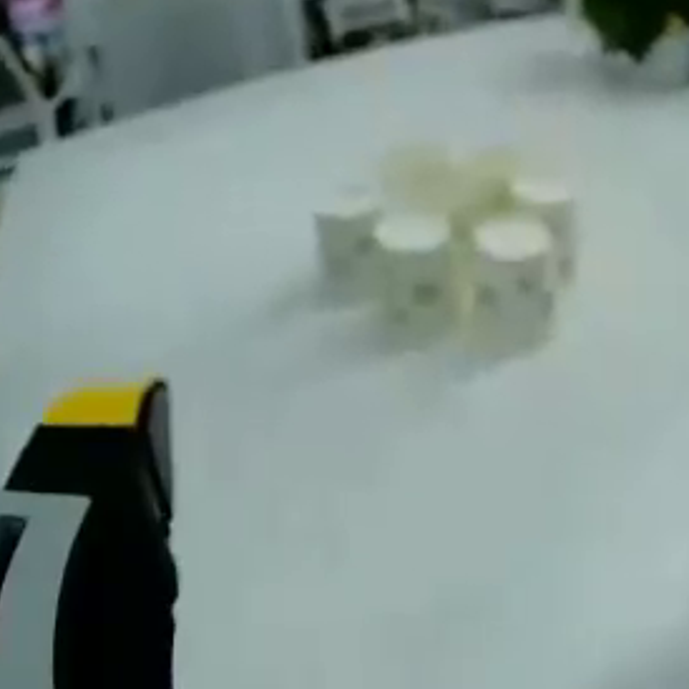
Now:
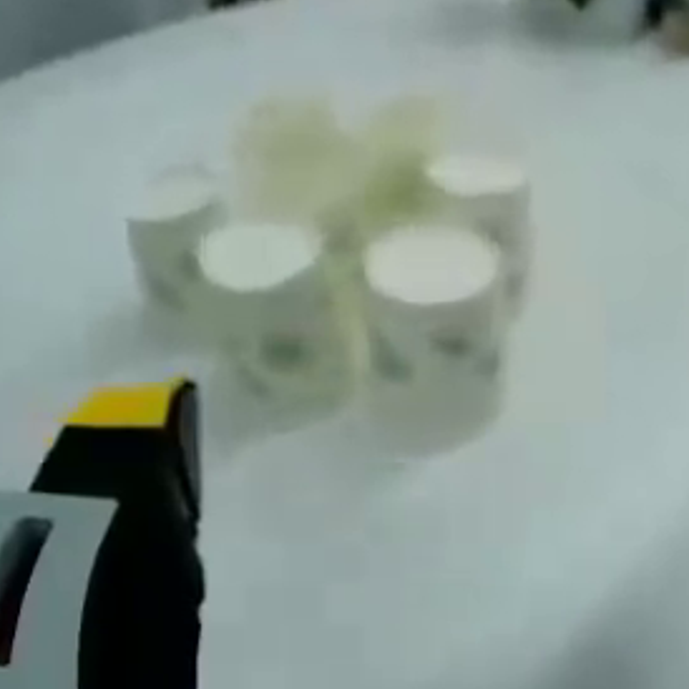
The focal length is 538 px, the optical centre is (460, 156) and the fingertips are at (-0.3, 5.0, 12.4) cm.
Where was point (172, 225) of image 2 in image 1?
[350, 221]
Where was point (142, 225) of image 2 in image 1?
[327, 219]
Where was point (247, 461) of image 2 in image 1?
[371, 392]
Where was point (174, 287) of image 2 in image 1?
[348, 262]
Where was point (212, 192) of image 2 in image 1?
[375, 201]
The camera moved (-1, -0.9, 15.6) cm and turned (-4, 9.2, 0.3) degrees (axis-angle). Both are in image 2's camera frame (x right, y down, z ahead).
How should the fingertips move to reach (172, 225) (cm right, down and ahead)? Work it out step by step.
Same point in image 1: (350, 221)
Lens distortion: too large to triangulate
Depth by eye ≈ 22.4 cm
Right of the camera ≈ -13.5 cm
Down from the camera ≈ 3.2 cm
Offset = (right, down, depth) - fingertips = (-13.5, 3.2, 22.4) - (-0.3, 5.0, 12.4) = (-13.2, -1.8, 10.0) cm
Between the fingers? no
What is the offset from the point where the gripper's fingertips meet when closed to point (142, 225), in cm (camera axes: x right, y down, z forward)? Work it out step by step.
Same point in image 1: (327, 219)
Lens distortion: too large to triangulate
Depth by eye ≈ 22.2 cm
Right of the camera ≈ -15.2 cm
Down from the camera ≈ 3.3 cm
Offset = (right, down, depth) - fingertips = (-15.2, 3.3, 22.2) - (-0.3, 5.0, 12.4) = (-14.9, -1.7, 9.8) cm
Between the fingers? no
